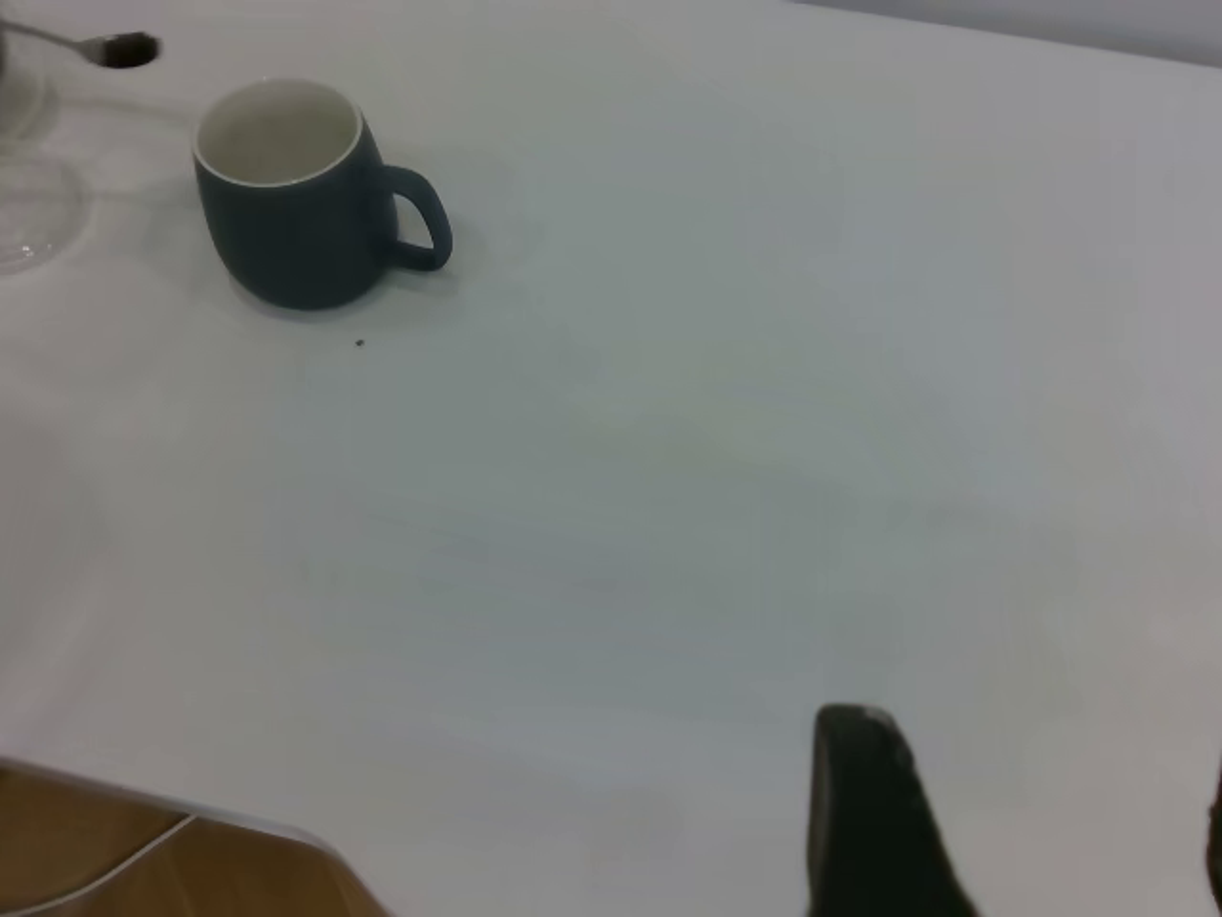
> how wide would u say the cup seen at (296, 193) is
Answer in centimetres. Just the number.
9.4
